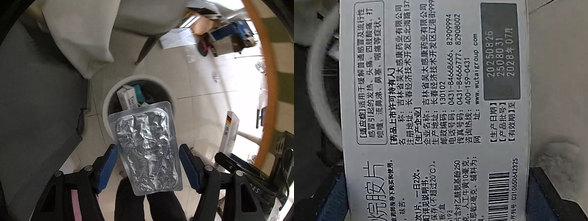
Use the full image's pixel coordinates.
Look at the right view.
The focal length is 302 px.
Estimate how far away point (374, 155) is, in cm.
10.7
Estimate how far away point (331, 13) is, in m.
0.41
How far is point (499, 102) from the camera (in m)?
0.11
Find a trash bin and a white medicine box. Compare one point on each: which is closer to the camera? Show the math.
Trash bin: at (315, 73), depth ≈ 42.7 cm
White medicine box: at (434, 113), depth ≈ 10.6 cm
Comparison: 10.6 < 42.7
Answer: white medicine box
